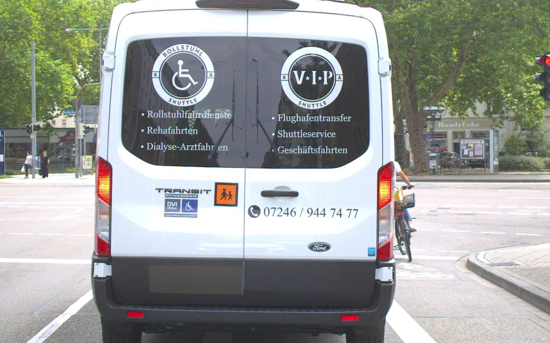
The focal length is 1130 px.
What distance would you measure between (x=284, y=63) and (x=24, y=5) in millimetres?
74342

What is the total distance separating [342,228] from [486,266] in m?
7.66

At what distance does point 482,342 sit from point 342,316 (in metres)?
2.37

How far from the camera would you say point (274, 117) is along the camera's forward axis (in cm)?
712

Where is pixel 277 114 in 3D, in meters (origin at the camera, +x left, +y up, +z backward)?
(-0.02, 0.35, -7.08)

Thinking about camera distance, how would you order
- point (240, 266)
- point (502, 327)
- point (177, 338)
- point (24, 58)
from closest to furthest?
point (240, 266) < point (177, 338) < point (502, 327) < point (24, 58)

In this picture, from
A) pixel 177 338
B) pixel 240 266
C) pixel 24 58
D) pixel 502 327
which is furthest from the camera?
pixel 24 58

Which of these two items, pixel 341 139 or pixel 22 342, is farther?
pixel 22 342

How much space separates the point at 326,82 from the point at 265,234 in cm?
103

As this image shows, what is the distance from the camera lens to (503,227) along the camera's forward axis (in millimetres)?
22671

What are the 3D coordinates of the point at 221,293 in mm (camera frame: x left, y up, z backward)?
(336, -761, -7046)

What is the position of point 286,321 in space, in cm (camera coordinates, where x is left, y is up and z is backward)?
(-7, -93, -700)

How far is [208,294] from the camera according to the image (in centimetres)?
713

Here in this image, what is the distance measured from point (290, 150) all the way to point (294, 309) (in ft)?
3.28

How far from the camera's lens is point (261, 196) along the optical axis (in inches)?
280

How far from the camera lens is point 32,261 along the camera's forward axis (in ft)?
53.1

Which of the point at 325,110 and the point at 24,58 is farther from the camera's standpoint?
the point at 24,58

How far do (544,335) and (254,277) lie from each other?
3.56 meters

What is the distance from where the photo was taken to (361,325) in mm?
7071

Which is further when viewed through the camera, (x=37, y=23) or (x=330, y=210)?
(x=37, y=23)

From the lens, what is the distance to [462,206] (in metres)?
28.4

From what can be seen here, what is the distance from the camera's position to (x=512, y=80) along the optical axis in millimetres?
70165

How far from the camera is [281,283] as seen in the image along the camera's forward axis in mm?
7062
